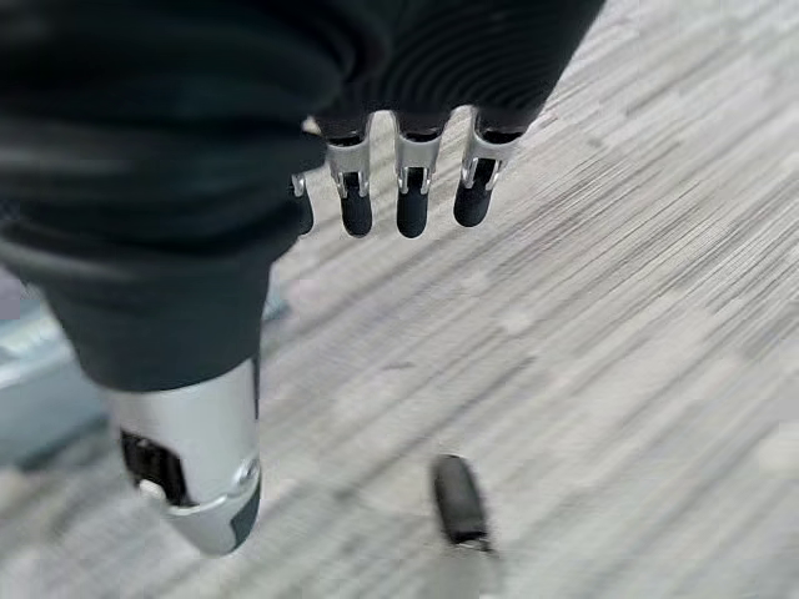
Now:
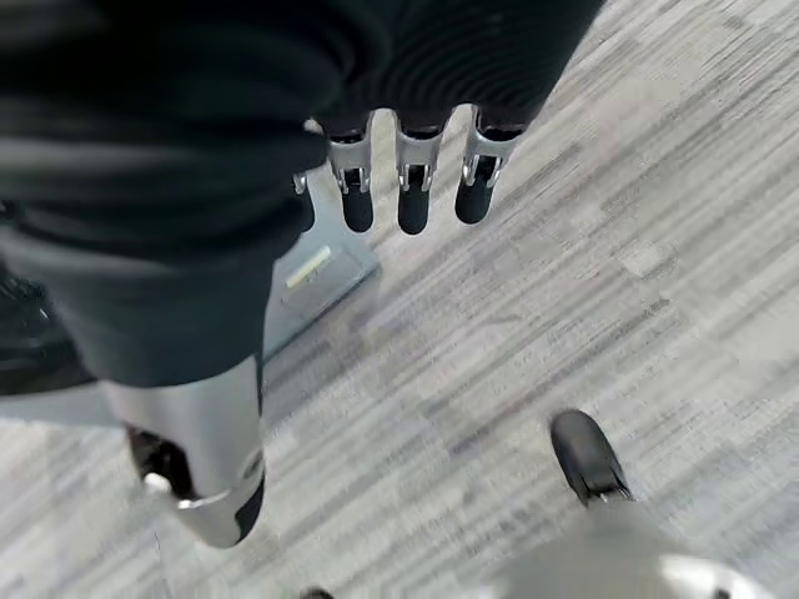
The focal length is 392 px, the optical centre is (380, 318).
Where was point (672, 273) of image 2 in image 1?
[539, 336]
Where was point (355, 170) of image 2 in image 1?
on the gripper
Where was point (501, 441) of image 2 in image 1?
[384, 485]
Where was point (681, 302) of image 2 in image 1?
[544, 360]
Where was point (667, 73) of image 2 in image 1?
[542, 175]
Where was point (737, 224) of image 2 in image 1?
[589, 300]
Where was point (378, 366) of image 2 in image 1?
[274, 403]
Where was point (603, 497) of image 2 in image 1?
[474, 537]
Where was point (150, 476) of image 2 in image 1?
on the gripper
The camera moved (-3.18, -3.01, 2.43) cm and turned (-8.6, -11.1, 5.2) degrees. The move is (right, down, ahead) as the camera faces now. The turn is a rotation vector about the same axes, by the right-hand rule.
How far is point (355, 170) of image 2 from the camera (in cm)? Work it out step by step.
Same point in image 1: it moves with the camera, so can't triangulate
Depth by eye ≈ 16.0 cm
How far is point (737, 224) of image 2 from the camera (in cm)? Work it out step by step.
Same point in image 1: (589, 300)
Lens distortion: small
With the camera's turn undone = (589, 300) rotated by (8.6, 11.1, -5.2) degrees = (700, 207)
Shift in x = 700 - 737 = -37 px
Pixels from centre = 700 - 380 = 320 px
Depth = (focal length · move right - pixels from centre · move ahead) / shift = (392 · (-3.18) - 320 · 2.43) / (-37) = (-1246.56 - 777.6) / (-37) = -2024.16 / (-37) = 54.7 cm
